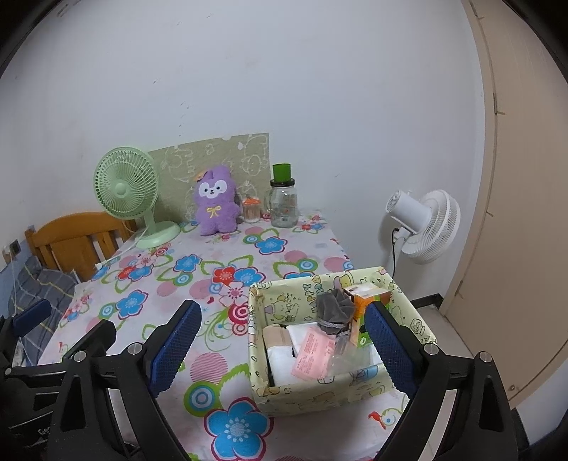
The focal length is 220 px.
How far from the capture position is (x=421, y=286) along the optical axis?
3.482 feet

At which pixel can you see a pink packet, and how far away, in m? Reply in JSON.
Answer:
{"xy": [312, 355], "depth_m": 0.225}

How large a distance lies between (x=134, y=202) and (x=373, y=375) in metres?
0.637

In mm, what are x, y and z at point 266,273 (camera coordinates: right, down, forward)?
(-35, 65, 465)

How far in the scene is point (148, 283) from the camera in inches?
17.39

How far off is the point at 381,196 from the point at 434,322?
0.931 metres

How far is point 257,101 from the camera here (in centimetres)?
59.4

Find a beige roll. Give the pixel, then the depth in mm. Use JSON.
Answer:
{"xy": [277, 333], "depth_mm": 251}

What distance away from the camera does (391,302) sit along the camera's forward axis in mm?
261

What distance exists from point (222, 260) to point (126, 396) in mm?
483

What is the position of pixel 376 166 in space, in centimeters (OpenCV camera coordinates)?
(35.1, -28.5, 72.9)

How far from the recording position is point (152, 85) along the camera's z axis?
0.505 meters

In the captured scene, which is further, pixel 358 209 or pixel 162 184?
pixel 358 209

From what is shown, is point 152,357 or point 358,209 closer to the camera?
point 152,357

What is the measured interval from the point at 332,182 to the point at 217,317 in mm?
599

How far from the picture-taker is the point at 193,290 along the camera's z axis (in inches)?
16.61

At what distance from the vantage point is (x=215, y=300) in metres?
0.394

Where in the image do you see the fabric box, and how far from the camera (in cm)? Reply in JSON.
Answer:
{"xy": [320, 390], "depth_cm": 15.5}

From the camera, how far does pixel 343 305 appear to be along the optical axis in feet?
0.860

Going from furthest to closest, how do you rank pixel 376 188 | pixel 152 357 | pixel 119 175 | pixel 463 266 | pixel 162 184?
pixel 463 266, pixel 376 188, pixel 162 184, pixel 119 175, pixel 152 357
